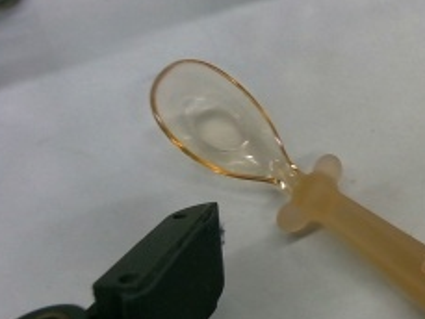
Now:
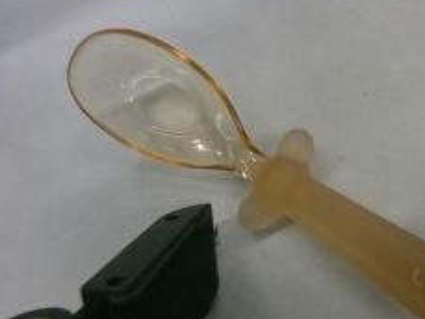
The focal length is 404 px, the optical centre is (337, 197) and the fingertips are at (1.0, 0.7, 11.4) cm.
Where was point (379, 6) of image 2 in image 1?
[385, 63]
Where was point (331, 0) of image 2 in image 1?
[348, 54]
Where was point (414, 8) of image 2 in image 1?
[411, 67]
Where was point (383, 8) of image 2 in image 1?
[388, 64]
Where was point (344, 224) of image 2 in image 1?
[364, 230]
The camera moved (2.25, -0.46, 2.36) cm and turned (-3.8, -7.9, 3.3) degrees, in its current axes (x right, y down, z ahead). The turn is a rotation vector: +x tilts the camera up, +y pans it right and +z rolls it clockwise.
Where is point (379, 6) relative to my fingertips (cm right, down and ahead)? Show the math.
Same point in image 1: (385, 63)
Lens distortion: small
With the camera's turn undone = (385, 63) rotated by (3.8, 7.9, -3.3) degrees = (436, 24)
Parallax in x = 436 - 379 = 57 px
Pixels from centre = 436 - 337 = 99 px
Depth = (focal length * move right - pixels from centre * move ahead) / parallax = (404 * 2.25 - 99 * 2.36) / 57 = (909 - 233.64) / 57 = 675.36 / 57 = 11.8 cm
Right of the camera = (x - centre x) * depth / focal length = (379 - 337) * 11.8 / 404 = 1.2 cm
Down from the camera = (y - centre y) * depth / focal length = (6 - 197) * 11.8 / 404 = -5.6 cm
Offset = (right, down, depth) - fingertips = (1.2, -5.6, 11.8) - (1.0, 0.7, 11.4) = (0.2, -6.3, 0.4) cm
Would the fingertips close on that exact spot? no
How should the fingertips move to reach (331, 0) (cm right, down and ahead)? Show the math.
Same point in image 1: (348, 54)
Lens distortion: small
With the camera's turn undone = (348, 54) rotated by (3.8, 7.9, -3.3) degrees = (396, 19)
Parallax in x = 396 - 331 = 65 px
Pixels from centre = 396 - 337 = 59 px
Depth = (focal length * move right - pixels from centre * move ahead) / parallax = (404 * 2.25 - 59 * 2.36) / 65 = (909 - 139.24) / 65 = 769.76 / 65 = 11.8 cm
Right of the camera = (x - centre x) * depth / focal length = (331 - 337) * 11.8 / 404 = -0.2 cm
Down from the camera = (y - centre y) * depth / focal length = (0 - 197) * 11.8 / 404 = -5.8 cm
Offset = (right, down, depth) - fingertips = (-0.2, -5.8, 11.8) - (1.0, 0.7, 11.4) = (-1.2, -6.5, 0.4) cm
Would the fingertips close on that exact spot? no
